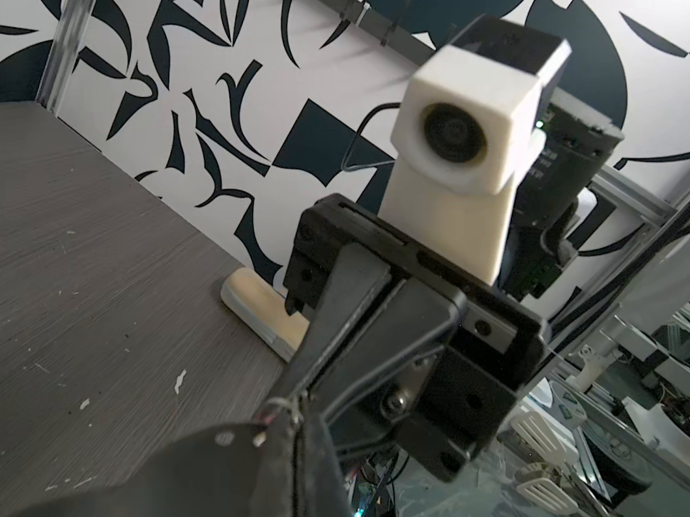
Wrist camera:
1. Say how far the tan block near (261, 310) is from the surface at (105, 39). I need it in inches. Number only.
23.0
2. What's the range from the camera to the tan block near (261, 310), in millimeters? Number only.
662
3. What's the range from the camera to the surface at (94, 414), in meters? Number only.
0.437
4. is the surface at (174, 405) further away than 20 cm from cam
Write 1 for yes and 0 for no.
1
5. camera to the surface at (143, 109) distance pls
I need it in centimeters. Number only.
79.3
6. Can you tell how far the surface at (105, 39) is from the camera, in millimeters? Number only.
756
